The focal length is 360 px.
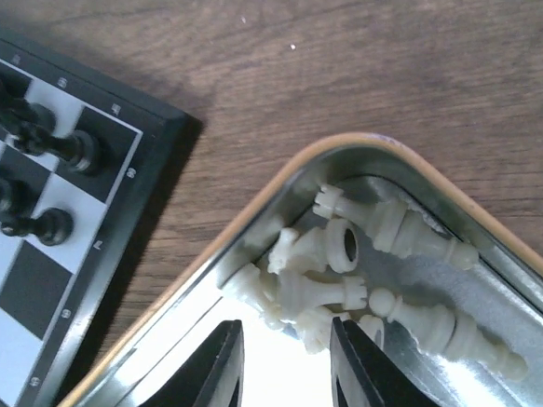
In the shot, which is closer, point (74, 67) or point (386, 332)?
point (386, 332)

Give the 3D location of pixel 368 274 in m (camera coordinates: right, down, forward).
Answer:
(0.033, 0.024, 0.124)

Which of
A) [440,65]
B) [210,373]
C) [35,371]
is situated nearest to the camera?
[210,373]

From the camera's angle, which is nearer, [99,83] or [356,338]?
[356,338]

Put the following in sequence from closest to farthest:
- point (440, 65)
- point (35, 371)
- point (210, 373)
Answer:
point (210, 373) → point (440, 65) → point (35, 371)

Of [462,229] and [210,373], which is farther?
[462,229]

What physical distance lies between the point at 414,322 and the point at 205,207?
0.294 feet

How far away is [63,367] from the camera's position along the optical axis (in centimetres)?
14.7

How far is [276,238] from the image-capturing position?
0.131m

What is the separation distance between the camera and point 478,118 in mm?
123

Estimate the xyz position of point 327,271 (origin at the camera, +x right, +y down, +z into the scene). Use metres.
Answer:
(0.019, 0.023, 0.120)

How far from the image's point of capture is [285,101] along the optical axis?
0.145m

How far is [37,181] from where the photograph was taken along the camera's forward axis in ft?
0.519

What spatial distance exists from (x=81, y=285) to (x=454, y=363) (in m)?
0.141

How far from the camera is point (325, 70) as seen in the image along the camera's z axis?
0.142 m

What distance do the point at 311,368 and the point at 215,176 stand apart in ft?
0.271

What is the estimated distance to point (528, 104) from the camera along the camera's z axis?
11.9 centimetres

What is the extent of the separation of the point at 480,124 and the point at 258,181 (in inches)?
3.23

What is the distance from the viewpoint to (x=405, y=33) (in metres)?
0.134

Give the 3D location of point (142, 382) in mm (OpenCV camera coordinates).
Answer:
(-52, 72, 146)

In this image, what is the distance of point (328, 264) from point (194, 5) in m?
0.129

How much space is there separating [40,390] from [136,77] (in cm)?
14.0

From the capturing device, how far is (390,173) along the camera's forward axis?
12.2cm
